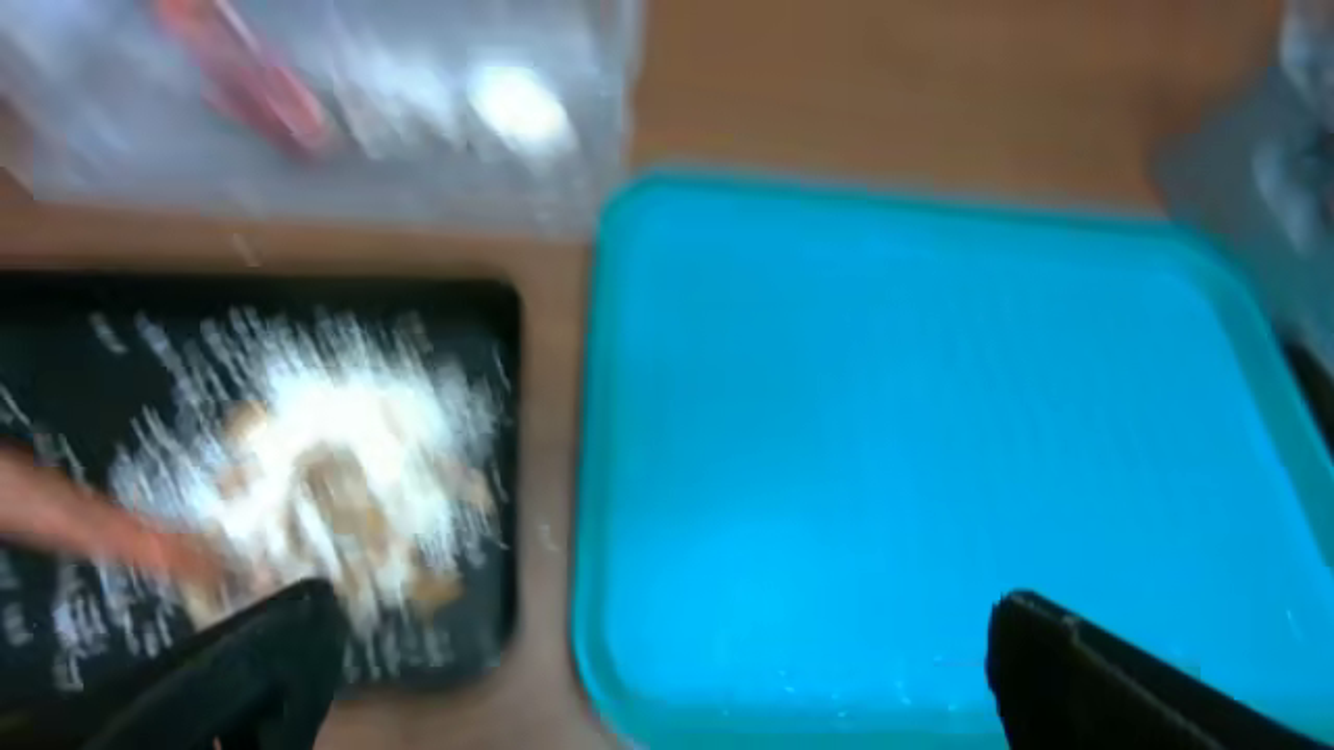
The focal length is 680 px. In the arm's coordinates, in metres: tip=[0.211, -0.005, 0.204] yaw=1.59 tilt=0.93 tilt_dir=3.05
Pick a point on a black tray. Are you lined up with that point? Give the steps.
Black tray: pixel (80, 384)
Where the gripper would land if lowered vertically: (591, 681)
Error right in the picture ≈ -0.239 m
Error up in the picture ≈ 0.119 m
Picture right, in the arm's axes = (cos(yaw), sin(yaw)) = (cos(1.59), sin(1.59)) = (-0.019, 1.000)
Picture up, in the arm's axes = (-sin(yaw), cos(yaw)) = (-1.000, -0.019)
Move = error right × picture right + error up × picture up = -0.239 × (-0.019, 1.000) + 0.119 × (-1.000, -0.019) = (-0.114, -0.241) m
Target = tip + move = (0.211, -0.005) + (-0.114, -0.241) = (0.097, -0.246) m
Length of the move = √((-0.114)² + (-0.241)²) = 0.267 m
Lined up (within 0.02 m)? 0.267 ≥ 0.02, so no
